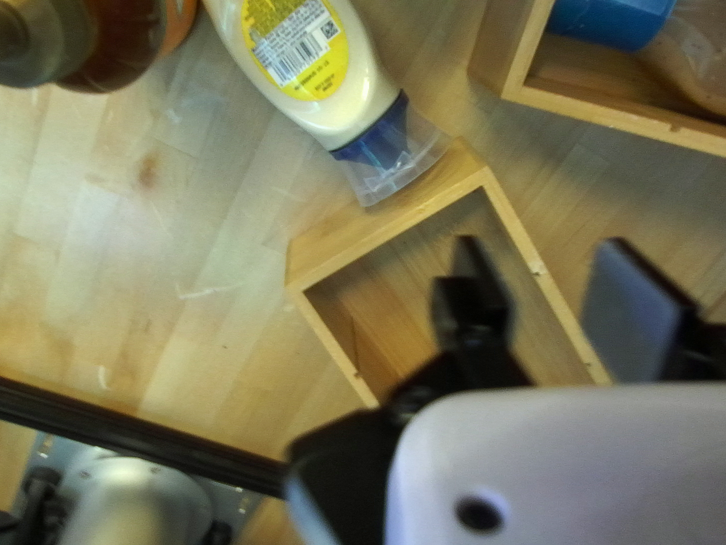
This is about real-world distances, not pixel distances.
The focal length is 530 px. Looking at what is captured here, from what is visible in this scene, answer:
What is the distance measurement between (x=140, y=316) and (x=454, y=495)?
33.3 centimetres

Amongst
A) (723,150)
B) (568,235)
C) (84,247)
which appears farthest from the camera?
(568,235)

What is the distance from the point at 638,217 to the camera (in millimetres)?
355

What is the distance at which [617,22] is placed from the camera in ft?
0.801

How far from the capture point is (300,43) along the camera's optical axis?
0.241 m

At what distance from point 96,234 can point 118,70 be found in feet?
0.588

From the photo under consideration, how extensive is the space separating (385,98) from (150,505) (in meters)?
0.342

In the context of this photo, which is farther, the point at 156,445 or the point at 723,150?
the point at 156,445

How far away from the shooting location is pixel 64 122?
11.35 inches

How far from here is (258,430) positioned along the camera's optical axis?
422 mm

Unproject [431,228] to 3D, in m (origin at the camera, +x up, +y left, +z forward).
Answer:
(0.027, -0.043, 0.335)

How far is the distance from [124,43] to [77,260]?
0.677ft

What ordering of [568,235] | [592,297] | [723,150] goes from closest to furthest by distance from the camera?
[592,297] → [723,150] → [568,235]

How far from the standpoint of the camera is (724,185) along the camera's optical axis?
349mm

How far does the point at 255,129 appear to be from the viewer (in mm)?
302

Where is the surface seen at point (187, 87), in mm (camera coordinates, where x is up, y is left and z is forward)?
(102, 97, 286)

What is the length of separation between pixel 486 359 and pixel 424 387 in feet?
0.046

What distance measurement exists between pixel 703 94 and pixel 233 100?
24.1 cm

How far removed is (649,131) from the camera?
0.241m

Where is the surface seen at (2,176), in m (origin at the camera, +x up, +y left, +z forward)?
(0.056, 0.212, 0.300)

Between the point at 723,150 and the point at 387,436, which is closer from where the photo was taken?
the point at 387,436

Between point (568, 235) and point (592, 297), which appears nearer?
point (592, 297)

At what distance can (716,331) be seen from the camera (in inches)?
4.70
